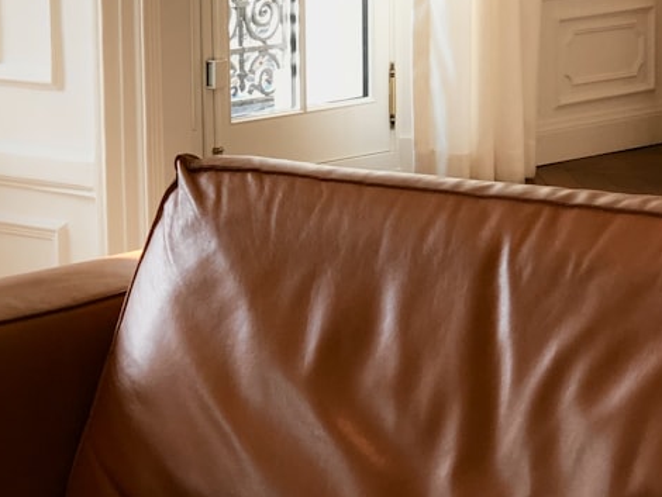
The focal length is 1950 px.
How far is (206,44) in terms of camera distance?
4792mm

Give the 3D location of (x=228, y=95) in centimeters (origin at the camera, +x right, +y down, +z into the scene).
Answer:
(-25, -38, 479)

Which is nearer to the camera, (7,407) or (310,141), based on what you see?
(7,407)

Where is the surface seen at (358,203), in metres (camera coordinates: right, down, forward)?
(0.03, -0.05, 1.95)

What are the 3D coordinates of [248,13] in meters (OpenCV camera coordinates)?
(-0.21, -0.60, 4.98)

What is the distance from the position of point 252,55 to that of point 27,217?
1.49 metres

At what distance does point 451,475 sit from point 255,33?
3337 mm

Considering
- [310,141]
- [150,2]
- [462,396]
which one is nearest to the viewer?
[462,396]

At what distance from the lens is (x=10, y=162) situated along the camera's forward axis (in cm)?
363

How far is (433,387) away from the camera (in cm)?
183

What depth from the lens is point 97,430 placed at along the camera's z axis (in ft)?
6.59

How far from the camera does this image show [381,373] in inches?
73.3

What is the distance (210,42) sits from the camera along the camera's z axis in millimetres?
4808

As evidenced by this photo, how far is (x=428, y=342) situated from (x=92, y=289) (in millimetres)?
450

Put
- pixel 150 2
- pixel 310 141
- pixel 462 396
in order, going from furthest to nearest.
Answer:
pixel 310 141 > pixel 150 2 > pixel 462 396

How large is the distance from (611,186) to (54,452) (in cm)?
374

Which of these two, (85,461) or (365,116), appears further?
(365,116)

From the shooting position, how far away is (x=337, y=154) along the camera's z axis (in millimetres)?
5321

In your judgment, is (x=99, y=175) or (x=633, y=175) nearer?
(x=99, y=175)

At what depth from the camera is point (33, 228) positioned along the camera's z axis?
11.9 feet

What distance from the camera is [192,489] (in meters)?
1.91

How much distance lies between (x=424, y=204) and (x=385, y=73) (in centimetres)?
357

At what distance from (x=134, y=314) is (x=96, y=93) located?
4.97 feet
